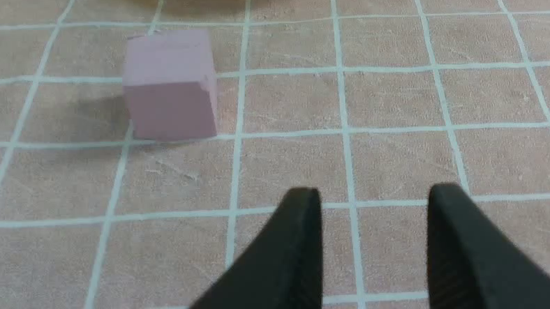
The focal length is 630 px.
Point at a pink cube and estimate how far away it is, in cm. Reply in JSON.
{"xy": [168, 63], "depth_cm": 26.8}
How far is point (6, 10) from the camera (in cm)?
34.8
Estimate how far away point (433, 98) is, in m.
0.303
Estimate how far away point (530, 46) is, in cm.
33.3
